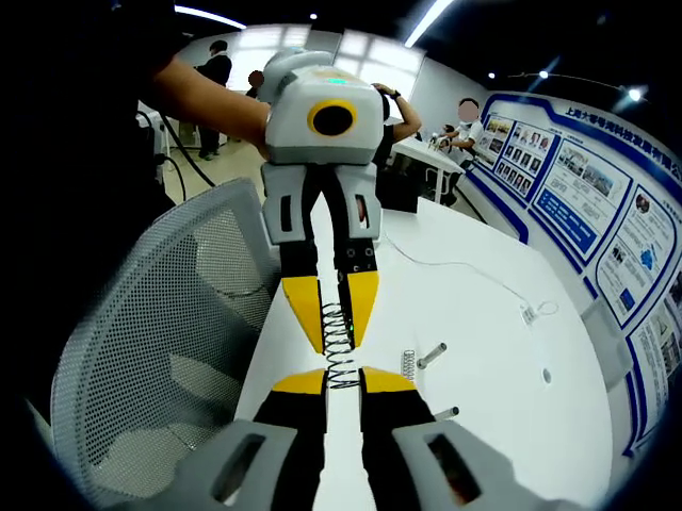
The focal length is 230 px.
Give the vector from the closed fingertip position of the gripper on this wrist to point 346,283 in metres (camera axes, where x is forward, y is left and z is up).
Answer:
(0.015, 0.003, 0.049)

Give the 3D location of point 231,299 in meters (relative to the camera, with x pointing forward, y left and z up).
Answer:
(0.277, 0.154, -0.049)

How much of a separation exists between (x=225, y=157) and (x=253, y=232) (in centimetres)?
313.6

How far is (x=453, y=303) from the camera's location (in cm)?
40.5

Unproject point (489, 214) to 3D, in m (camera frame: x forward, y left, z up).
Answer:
(2.990, -2.315, 0.784)

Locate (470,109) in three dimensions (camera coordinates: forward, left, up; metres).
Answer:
(1.844, -1.464, 1.800)

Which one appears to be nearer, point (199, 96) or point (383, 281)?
point (199, 96)

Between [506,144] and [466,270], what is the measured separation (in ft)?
11.81

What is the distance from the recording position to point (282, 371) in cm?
24.1

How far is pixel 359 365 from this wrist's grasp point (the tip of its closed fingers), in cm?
16.4

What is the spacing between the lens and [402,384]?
0.272ft

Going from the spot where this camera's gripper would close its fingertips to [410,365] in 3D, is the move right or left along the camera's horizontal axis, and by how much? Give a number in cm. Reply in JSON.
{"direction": "right", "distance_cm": 8.9}

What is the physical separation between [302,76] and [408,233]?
1.651 feet

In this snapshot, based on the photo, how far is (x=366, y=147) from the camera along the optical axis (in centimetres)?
13.5

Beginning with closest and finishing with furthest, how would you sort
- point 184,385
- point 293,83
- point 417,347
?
point 293,83
point 184,385
point 417,347

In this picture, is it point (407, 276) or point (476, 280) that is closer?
point (407, 276)

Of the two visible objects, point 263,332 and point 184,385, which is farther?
point 263,332

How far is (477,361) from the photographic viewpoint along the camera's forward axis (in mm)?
312

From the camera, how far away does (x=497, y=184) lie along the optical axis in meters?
2.80

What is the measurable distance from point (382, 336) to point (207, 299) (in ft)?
0.80

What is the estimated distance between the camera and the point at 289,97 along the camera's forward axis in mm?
94

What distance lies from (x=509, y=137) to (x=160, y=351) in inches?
163.84

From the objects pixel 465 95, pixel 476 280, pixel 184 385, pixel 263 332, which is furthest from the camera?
pixel 465 95

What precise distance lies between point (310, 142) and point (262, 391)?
0.25 metres

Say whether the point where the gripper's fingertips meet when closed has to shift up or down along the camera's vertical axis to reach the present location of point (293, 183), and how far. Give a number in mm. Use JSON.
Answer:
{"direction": "up", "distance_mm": 115}

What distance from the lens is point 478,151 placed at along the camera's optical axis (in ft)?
11.04

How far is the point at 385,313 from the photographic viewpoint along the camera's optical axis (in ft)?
1.14
